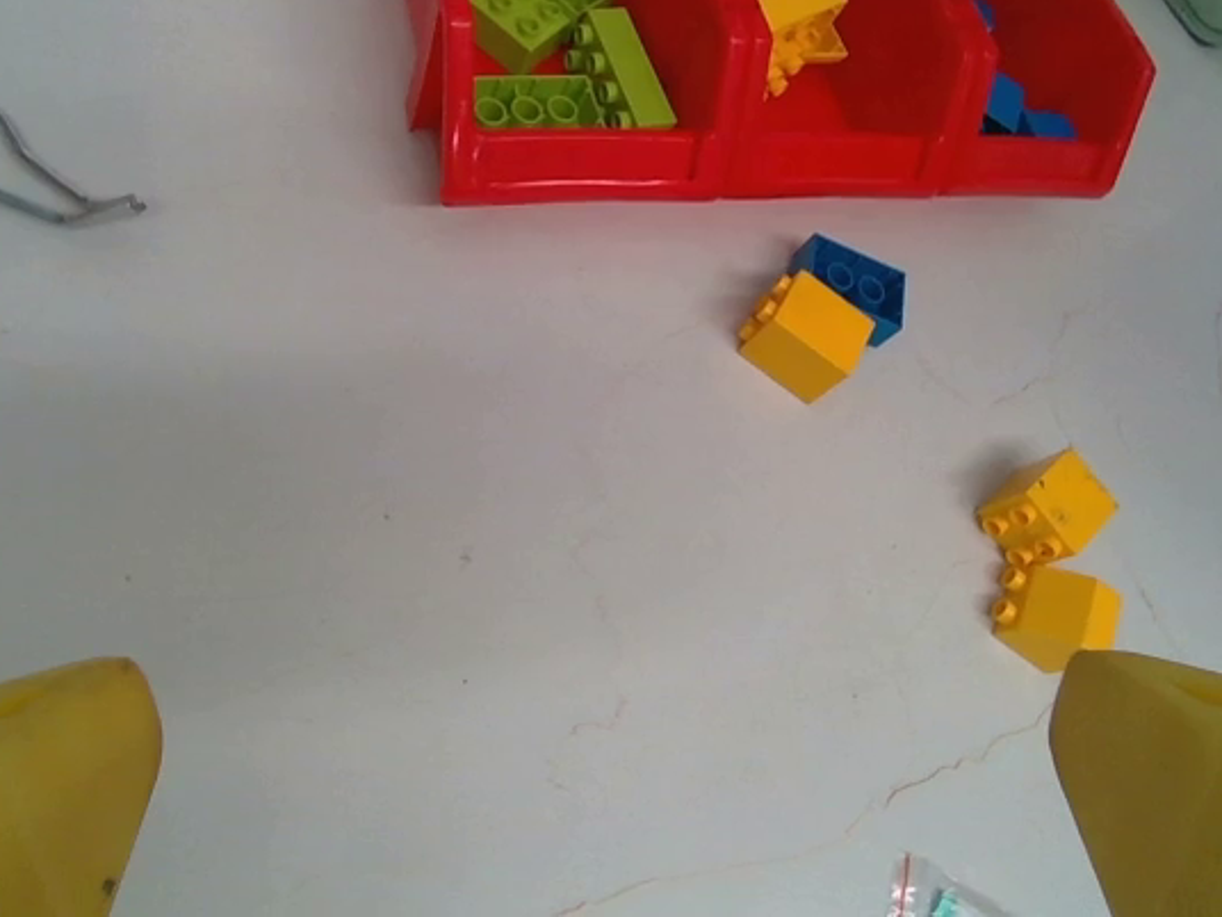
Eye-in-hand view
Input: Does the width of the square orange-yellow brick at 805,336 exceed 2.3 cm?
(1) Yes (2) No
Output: 1
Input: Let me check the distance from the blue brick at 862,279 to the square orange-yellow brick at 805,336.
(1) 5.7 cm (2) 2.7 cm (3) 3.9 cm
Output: 1
